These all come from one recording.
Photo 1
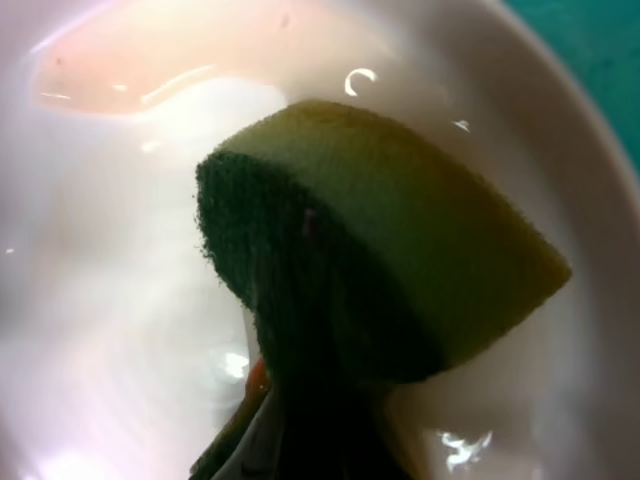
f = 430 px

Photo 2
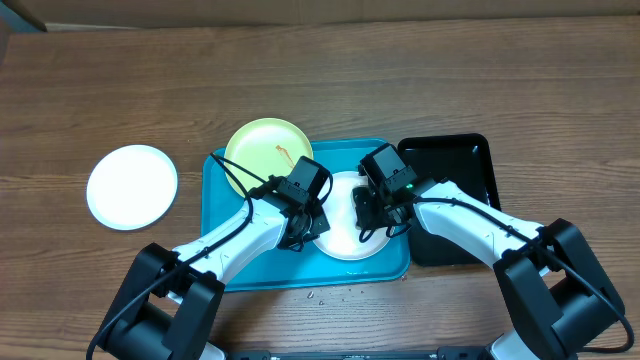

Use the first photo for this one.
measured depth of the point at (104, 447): 0.120 m
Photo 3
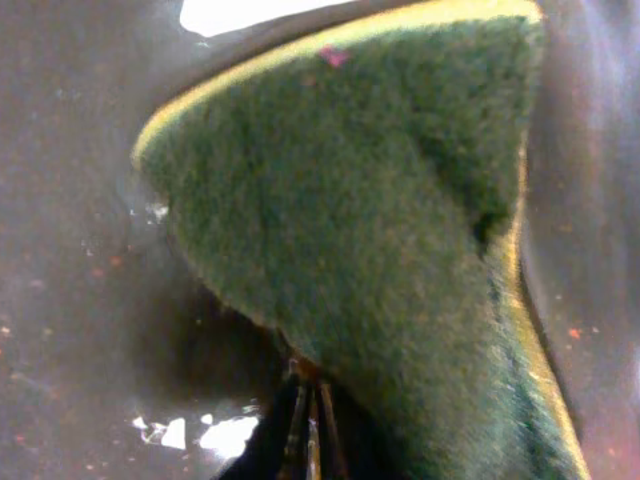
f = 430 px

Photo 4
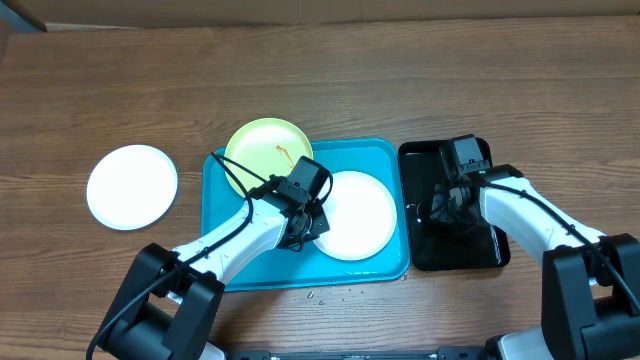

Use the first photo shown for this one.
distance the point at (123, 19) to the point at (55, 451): 0.123 m
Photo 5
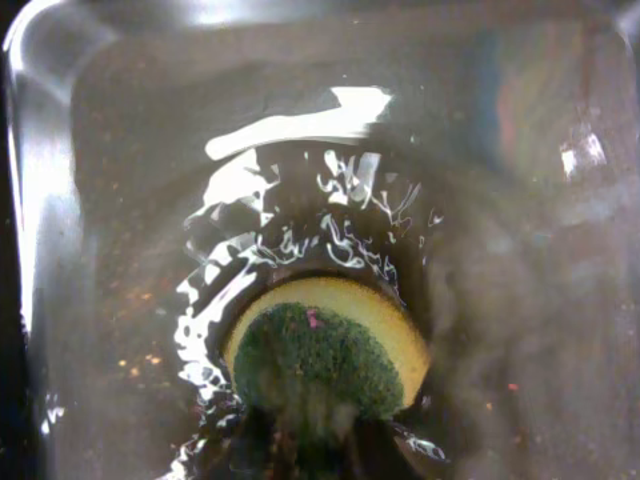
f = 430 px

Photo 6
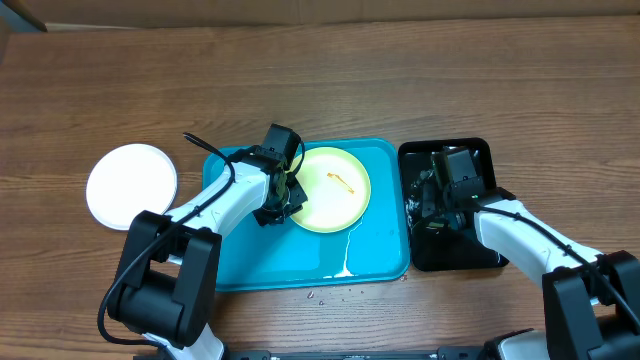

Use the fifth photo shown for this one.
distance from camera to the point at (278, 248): 0.102 m
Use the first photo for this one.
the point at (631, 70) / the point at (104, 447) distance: 0.153 m
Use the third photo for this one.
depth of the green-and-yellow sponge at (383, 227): 0.088 m
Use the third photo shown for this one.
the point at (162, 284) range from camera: 0.091 m
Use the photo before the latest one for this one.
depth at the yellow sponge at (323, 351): 0.084 m
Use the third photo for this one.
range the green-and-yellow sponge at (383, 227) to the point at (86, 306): 0.065 m
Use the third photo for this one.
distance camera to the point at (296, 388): 0.084 m
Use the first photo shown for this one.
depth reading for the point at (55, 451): 0.128 m
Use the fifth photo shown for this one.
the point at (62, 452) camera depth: 0.104 m
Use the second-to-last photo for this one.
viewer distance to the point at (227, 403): 0.102 m
